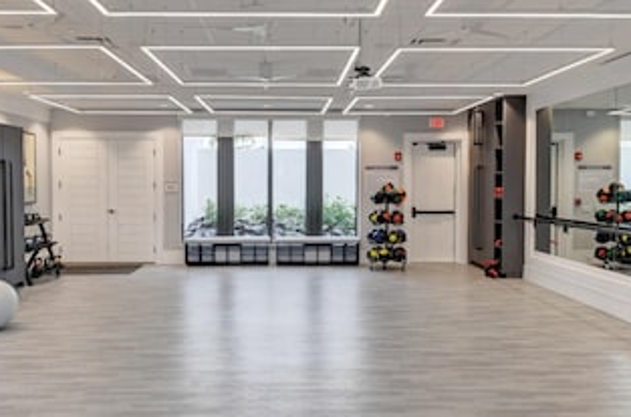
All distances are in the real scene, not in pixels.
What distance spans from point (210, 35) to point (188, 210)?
5816 millimetres

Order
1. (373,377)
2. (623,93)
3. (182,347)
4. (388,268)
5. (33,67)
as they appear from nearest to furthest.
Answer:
(373,377) < (182,347) < (623,93) < (33,67) < (388,268)

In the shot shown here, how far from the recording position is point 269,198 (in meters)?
13.1

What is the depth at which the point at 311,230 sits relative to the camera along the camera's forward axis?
1316 cm

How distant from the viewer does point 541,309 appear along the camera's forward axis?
8096 millimetres

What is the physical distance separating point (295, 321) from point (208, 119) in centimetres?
659

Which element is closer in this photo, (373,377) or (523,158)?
(373,377)

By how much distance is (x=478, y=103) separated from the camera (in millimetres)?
11601

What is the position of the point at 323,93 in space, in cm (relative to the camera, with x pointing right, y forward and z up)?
(12, 1042, 190)

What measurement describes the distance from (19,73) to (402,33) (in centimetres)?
567

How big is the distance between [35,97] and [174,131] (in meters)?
2.78

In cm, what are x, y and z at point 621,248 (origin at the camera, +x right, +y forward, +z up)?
(385, 810, -50)

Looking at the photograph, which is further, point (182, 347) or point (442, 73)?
point (442, 73)

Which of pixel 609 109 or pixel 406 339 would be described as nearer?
pixel 406 339

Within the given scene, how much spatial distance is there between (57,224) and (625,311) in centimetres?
1022

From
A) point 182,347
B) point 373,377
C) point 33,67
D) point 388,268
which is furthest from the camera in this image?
point 388,268

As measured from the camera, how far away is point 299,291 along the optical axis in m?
9.46

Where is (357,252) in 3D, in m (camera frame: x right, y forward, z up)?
(0.84, 12.78, -0.89)

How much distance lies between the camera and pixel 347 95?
1055 cm

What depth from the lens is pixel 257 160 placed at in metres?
13.0

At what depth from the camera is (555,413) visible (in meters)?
4.35

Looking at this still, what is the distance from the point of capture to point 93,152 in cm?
1257

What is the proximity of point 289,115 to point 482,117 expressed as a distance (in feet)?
12.3
